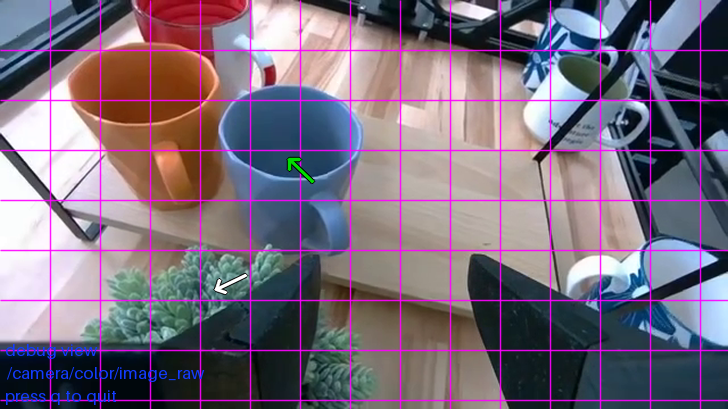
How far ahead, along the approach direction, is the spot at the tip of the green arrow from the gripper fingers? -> Roughly 19.4cm.
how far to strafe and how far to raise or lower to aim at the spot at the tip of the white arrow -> Left 8.5cm / down 4.6cm.
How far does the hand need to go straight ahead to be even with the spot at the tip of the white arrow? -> Roughly 6.2cm.
